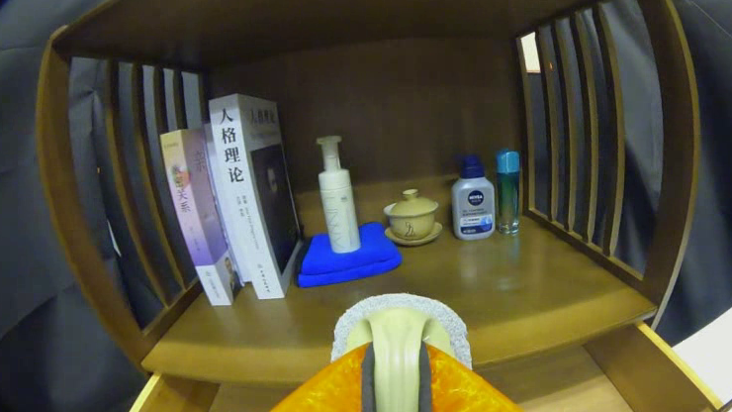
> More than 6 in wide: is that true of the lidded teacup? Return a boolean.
false
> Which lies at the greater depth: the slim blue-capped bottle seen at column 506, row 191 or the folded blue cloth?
the slim blue-capped bottle
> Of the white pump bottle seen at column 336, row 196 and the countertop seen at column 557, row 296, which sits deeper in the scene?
the white pump bottle
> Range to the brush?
5.1 in
